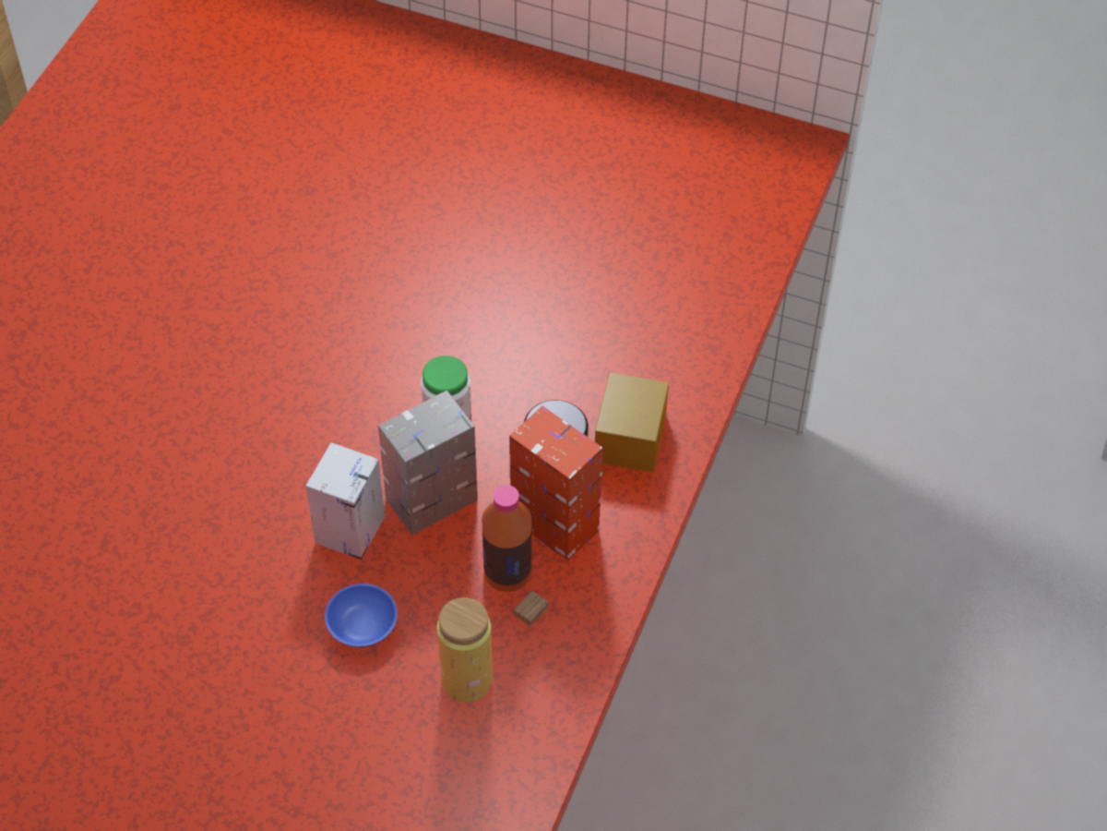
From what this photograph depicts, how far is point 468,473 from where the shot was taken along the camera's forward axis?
8.373ft

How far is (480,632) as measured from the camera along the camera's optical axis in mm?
2328

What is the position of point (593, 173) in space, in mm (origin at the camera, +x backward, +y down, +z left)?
(-2953, -350, -58)

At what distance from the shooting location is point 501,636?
8.189 ft

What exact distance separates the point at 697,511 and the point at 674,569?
12.6cm

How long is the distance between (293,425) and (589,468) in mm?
455

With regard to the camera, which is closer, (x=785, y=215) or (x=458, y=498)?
(x=458, y=498)

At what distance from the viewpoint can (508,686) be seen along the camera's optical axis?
2.455 m

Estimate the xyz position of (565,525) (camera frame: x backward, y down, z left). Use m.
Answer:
(-2.501, 0.135, -0.015)

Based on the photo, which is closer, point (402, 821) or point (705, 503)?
point (402, 821)

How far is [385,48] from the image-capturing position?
310.3 cm

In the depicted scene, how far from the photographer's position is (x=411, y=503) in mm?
2527

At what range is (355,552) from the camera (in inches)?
100.42

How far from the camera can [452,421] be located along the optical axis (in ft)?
8.160

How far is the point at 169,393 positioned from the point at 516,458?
0.527m

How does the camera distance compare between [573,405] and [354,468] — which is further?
[573,405]

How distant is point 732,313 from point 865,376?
0.951 meters
